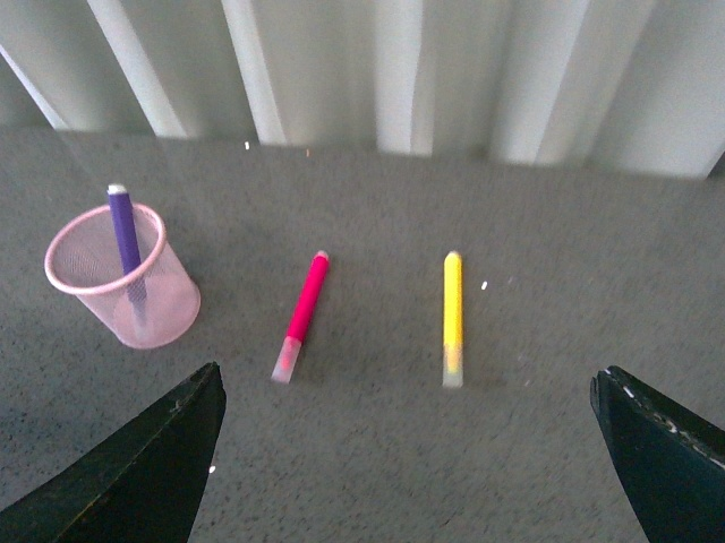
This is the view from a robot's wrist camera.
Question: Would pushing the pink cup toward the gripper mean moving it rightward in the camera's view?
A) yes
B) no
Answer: A

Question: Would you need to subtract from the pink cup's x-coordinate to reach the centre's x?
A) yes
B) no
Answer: B

